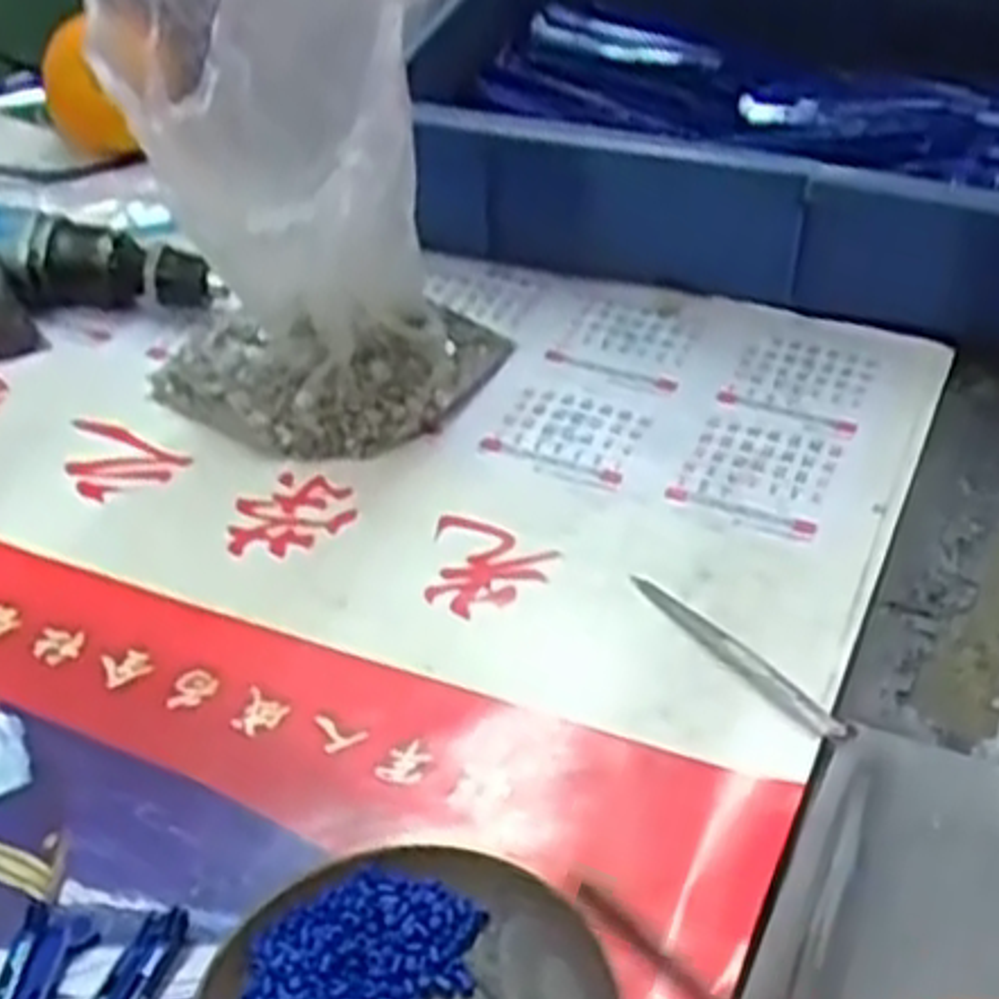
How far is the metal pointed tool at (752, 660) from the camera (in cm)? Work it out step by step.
Edges: (636, 574), (841, 740)
Actual size across the line of sight ≈ 9.4 cm
Size in pixels = sqrt((841 - 636)^2 + (740 - 574)^2) = 264 px
Focal length ≈ 1350 px
Distance from the camera = focal length * actual size / size in pixels = 1350 * 9.4 / 264 = 48.1 cm
